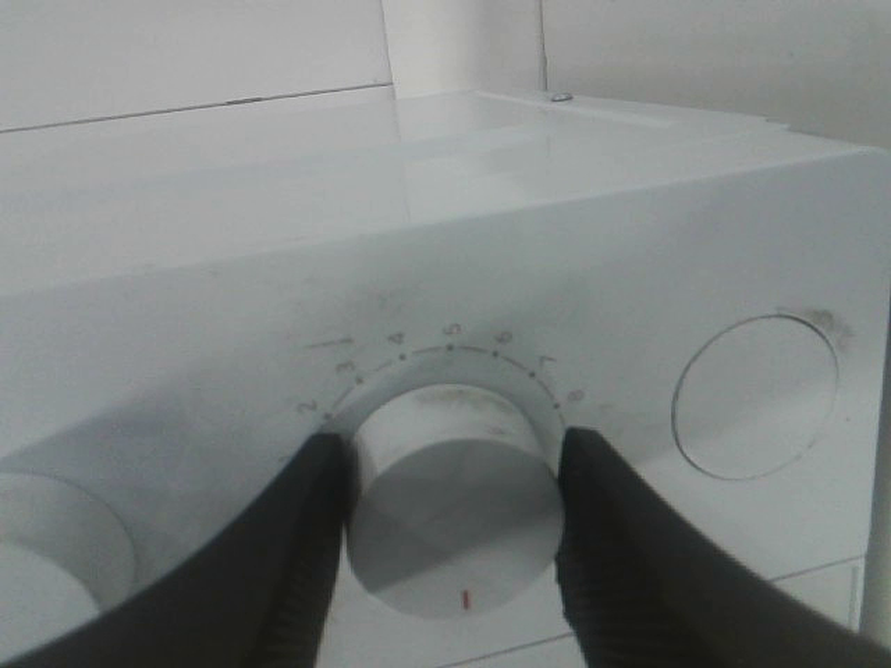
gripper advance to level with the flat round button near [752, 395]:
2 cm
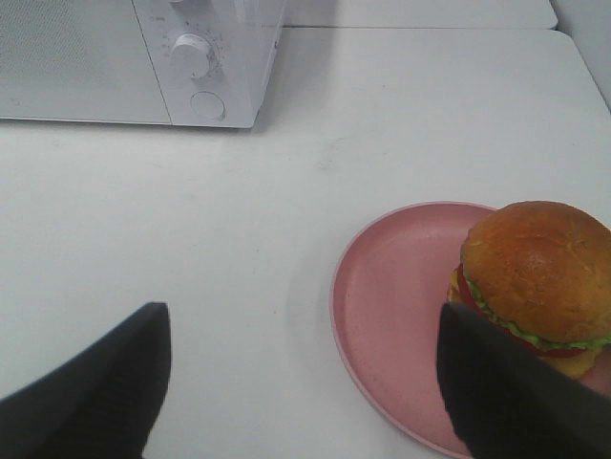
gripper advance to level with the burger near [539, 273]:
15 cm
